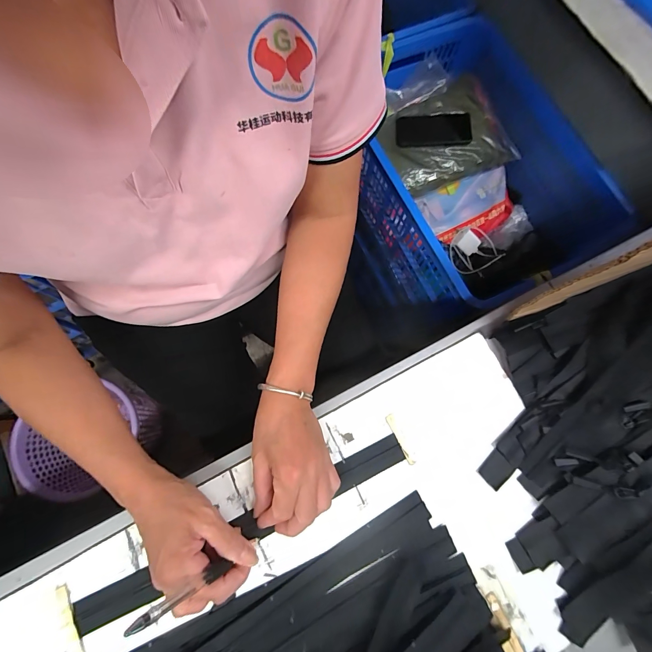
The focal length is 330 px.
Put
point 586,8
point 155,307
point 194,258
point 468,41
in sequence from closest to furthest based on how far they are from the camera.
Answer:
1. point 194,258
2. point 155,307
3. point 586,8
4. point 468,41

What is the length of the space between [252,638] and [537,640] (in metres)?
0.285

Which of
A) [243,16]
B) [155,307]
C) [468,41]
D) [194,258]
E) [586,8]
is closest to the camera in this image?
[243,16]

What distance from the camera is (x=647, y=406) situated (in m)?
0.344

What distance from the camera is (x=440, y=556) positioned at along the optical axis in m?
0.343

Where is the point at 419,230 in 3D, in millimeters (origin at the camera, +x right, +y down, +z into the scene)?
(176, -180, 617)

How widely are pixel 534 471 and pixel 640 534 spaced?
0.094 meters

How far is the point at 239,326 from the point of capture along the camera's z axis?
0.563 m

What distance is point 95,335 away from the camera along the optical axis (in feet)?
1.548

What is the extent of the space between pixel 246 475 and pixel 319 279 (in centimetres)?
22.7

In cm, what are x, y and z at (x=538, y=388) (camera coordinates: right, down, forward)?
(25.3, 7.4, 38.9)

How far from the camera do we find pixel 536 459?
37.1 cm

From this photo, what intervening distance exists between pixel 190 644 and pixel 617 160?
38.05 inches

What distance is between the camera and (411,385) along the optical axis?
39.3 cm

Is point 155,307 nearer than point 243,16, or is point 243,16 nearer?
point 243,16

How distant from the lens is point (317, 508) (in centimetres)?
31.8

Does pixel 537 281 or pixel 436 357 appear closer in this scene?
pixel 436 357

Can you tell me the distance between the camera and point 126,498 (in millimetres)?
299

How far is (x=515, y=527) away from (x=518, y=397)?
0.141m

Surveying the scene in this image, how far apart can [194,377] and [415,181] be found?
64.8 cm

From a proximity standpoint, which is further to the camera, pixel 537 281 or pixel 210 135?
pixel 537 281

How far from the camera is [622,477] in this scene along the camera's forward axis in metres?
0.333

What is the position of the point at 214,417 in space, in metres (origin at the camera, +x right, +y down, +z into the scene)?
(-0.174, 0.142, 0.510)
